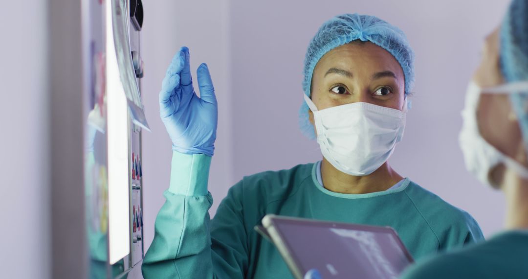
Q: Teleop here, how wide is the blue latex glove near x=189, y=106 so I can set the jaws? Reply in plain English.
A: Edge to edge, the blue latex glove near x=189, y=106 spans 0.08m.
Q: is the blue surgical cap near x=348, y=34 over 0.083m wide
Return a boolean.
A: true
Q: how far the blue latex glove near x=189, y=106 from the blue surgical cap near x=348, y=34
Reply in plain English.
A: Between the blue latex glove near x=189, y=106 and the blue surgical cap near x=348, y=34, the distance is 0.30m.
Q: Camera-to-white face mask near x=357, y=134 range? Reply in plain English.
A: The white face mask near x=357, y=134 sits 1.31m from the camera.
